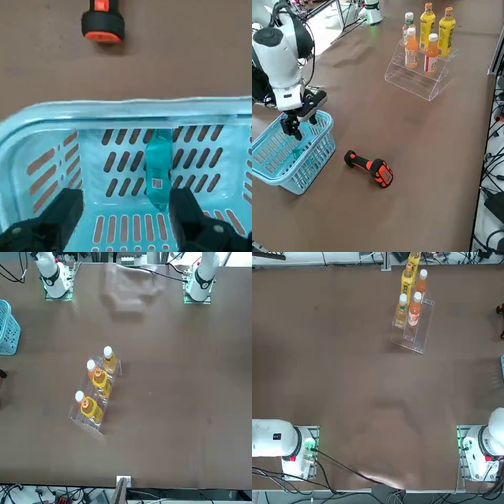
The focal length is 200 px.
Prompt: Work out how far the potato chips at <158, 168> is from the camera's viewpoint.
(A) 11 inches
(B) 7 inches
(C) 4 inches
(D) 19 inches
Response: (A)

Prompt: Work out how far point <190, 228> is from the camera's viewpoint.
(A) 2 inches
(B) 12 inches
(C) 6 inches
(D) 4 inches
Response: (D)

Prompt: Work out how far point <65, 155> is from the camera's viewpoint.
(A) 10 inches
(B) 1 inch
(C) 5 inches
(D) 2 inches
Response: (A)

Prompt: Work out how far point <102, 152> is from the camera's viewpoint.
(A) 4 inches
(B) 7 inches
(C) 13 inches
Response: (C)

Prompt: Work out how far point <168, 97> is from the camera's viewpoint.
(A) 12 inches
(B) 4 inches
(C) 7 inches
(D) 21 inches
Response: (A)

